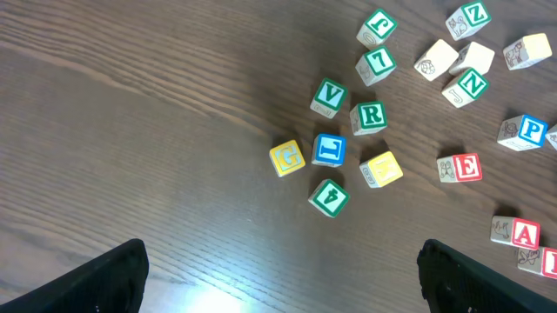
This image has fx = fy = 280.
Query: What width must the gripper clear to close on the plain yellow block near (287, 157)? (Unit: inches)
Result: approximately 1.2 inches
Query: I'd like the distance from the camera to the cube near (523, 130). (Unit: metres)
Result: approximately 0.316 metres
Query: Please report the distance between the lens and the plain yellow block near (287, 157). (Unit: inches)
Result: approximately 11.8 inches
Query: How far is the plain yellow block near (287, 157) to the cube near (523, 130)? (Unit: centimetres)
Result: approximately 26.9 centimetres
